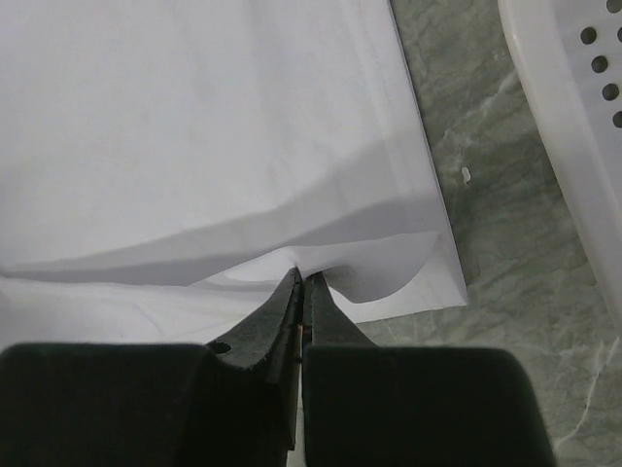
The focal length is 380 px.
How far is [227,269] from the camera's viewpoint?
23.8 centimetres

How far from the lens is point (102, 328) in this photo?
292 millimetres

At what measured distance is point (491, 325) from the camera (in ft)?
0.661

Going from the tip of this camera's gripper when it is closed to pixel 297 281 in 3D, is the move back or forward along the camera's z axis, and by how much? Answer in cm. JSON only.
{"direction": "back", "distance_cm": 2.3}

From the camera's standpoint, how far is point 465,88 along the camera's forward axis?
6.69 inches

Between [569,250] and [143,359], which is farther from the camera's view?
[569,250]

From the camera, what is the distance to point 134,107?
0.222 m

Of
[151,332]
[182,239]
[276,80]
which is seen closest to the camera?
[276,80]

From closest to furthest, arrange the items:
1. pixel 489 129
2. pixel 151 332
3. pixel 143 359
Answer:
pixel 143 359
pixel 489 129
pixel 151 332

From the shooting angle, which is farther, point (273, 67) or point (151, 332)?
point (151, 332)

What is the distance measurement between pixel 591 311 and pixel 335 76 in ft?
0.555

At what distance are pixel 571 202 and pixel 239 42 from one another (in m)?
0.167

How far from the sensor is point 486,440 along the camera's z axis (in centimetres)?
2.9

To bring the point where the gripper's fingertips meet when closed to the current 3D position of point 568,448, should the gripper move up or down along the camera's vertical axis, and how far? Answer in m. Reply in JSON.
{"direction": "down", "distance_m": 0.103}

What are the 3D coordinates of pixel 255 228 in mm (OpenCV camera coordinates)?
(-37, -2, 224)

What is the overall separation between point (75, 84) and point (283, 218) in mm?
152

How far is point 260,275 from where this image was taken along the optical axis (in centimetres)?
23.1

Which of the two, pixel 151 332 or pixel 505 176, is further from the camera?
pixel 151 332

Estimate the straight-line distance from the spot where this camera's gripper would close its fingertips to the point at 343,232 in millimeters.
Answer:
65

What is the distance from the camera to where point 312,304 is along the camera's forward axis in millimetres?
104

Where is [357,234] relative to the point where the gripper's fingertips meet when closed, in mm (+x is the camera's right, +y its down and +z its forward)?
(26, -17, 58)

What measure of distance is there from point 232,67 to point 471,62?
11.7 cm

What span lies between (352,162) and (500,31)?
0.085 metres

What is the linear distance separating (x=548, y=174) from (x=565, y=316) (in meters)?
0.073

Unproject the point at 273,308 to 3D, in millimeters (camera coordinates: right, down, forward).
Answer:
(-12, 20, 100)

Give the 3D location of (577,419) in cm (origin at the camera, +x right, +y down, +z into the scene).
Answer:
(14.0, 10.2, 20.4)

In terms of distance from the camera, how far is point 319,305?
4.01 inches
